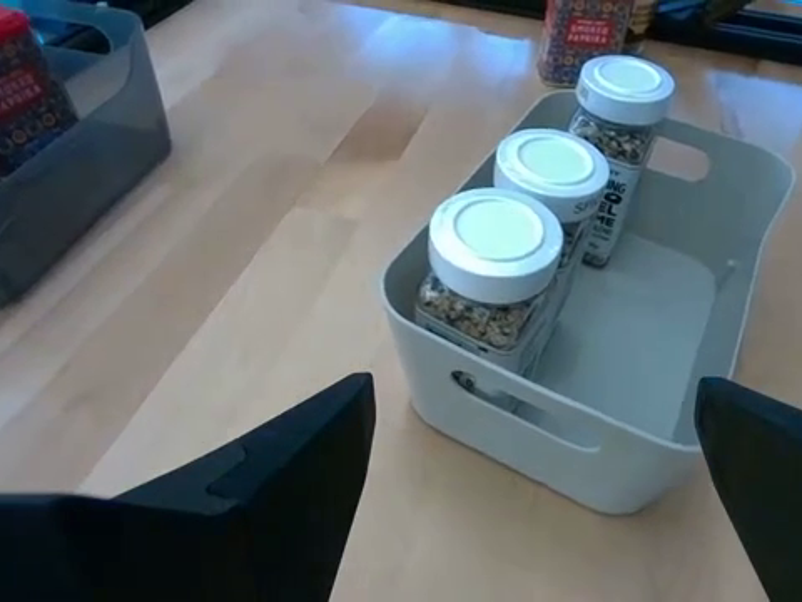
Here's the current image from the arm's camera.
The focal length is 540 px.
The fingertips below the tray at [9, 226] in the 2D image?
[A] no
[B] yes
[B]
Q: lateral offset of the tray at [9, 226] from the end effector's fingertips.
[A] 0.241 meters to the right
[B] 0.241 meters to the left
[B]
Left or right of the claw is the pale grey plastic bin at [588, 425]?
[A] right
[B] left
[A]
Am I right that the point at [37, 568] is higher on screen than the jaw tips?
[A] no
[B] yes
[A]
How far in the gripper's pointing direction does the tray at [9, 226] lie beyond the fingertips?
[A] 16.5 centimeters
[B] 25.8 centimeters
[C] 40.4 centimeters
[A]
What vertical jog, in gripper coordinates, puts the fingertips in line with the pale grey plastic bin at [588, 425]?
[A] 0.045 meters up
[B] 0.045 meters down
[B]
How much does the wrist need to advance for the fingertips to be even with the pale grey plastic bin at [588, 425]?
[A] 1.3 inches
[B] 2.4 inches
[B]
